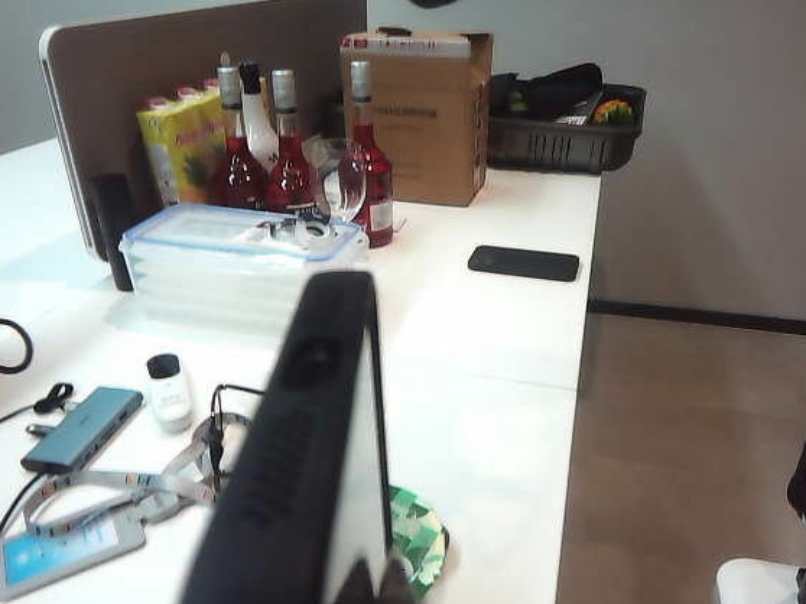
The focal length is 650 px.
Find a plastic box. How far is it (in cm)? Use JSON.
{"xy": [207, 265], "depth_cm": 80.7}
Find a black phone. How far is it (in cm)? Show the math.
Pixel: (490, 257)
Endpoints: (472, 257), (578, 269)
Size in pixels = sqrt((578 - 472)^2 + (269 - 257)^2) = 107 px
Physical size ≈ 16.2 cm
Depth = focal length * physical size / size in pixels = 650 * 16.2 / 107 = 98.4 cm
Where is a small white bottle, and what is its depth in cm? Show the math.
Pixel: (168, 387)
Endpoints: (150, 396), (188, 390)
Size in pixels = sqrt((188 - 150)^2 + (396 - 390)^2) = 38 px
Physical size ≈ 3.9 cm
Depth = focal length * physical size / size in pixels = 650 * 3.9 / 38 = 66.7 cm
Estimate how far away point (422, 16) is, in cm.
201.8
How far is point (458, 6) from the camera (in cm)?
198.0
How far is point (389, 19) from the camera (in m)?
2.050
